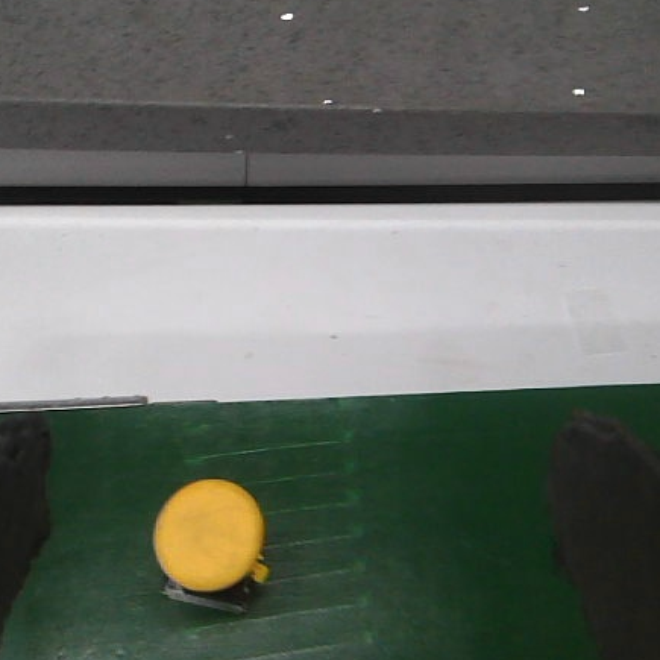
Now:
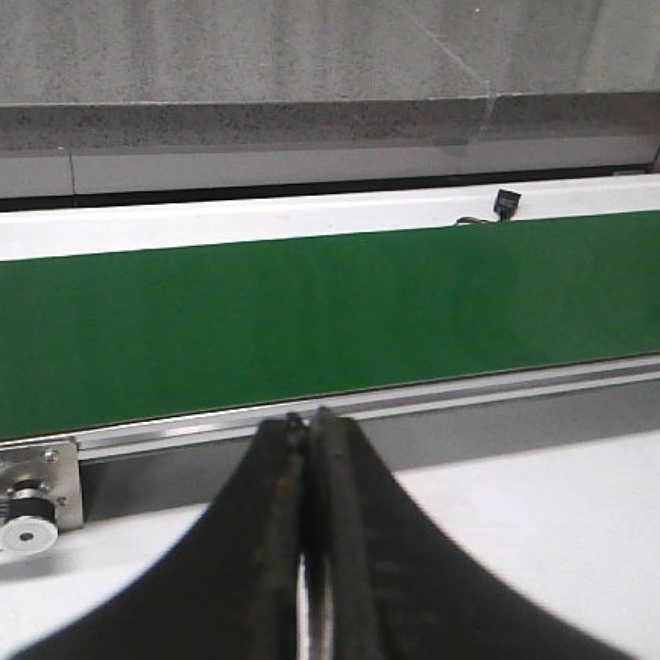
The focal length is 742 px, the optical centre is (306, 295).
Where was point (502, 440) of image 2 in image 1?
out of view
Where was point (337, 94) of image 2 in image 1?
[619, 98]
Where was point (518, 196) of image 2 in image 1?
out of view
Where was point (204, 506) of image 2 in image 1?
out of view
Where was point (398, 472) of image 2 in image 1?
out of view
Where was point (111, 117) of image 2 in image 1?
[309, 123]
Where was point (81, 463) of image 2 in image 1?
out of view
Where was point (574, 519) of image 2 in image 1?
out of view
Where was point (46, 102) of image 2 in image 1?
[227, 101]
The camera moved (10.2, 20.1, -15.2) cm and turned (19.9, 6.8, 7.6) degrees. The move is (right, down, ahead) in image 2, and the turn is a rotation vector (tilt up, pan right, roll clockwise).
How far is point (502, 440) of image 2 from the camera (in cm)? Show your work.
Match in image 1: out of view, so can't triangulate
Estimated depth: about 47.1 cm
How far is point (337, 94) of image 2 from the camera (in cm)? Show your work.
Match in image 1: (619, 98)
Lens distortion: small
Without the rotation = (619, 98) rotated by (-19.9, -6.8, -7.6) degrees = (500, 331)
Shift in y = 331 - 94 = 237 px
Pixels from centre = 331 - 295 = 36 px
Depth = (focal length * move down - pixels from centre * move ahead) / shift = (742 * 20.1 - 36 * (-15.2)) / 237 = (14914.2 - (-547.2)) / 237 = 15461.4 / 237 = 65.2 cm
